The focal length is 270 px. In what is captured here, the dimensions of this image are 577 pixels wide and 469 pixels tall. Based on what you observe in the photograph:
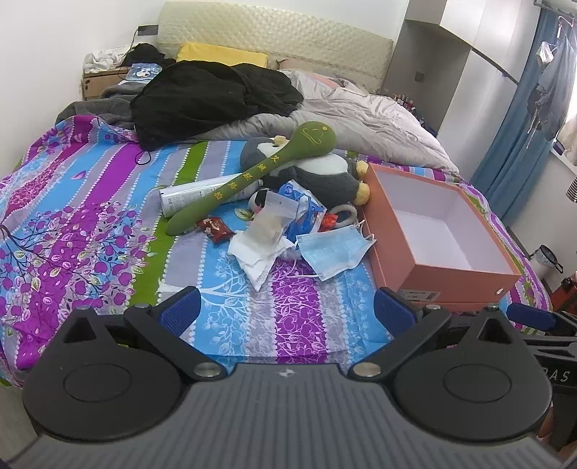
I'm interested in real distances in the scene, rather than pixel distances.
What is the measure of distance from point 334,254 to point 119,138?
2.316ft

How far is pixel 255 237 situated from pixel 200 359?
0.40 meters

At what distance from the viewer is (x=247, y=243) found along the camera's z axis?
18.55 inches

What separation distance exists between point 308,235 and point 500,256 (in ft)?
1.47

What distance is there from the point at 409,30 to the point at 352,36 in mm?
514

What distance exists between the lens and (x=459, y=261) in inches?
23.12

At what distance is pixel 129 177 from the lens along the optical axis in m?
0.57

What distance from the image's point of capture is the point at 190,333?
34.2cm

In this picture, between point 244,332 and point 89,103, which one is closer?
point 244,332

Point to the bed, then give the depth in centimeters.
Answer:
[90, 202], 48.0 centimeters

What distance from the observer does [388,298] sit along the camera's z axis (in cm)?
12.1

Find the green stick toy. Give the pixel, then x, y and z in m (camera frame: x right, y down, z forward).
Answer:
(252, 177), at (-0.072, -0.101, 0.547)

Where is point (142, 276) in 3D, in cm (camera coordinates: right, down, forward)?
(-22.7, 7.7, 37.2)

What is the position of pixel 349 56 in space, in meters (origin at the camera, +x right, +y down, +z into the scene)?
(0.476, -1.317, 1.760)

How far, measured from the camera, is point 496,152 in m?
1.90

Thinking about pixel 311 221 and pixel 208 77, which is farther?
pixel 208 77

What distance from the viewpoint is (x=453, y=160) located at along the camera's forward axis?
204.4 cm

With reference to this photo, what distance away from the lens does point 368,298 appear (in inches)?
17.52

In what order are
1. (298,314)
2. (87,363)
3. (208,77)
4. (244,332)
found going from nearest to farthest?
(87,363) < (244,332) < (298,314) < (208,77)

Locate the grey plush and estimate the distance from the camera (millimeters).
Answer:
(321,173), 587 millimeters
